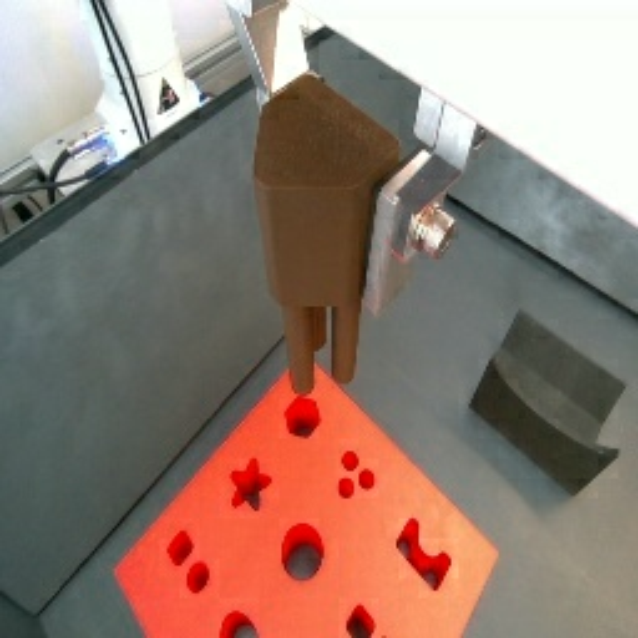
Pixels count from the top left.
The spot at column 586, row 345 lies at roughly 0.478m from the camera.
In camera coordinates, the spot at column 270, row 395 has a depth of 0.400m.
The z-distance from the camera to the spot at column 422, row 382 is 0.460m.
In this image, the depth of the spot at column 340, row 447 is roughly 0.371m.
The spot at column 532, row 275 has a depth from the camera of 0.534m.
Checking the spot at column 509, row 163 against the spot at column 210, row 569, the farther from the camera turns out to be the spot at column 509, row 163.
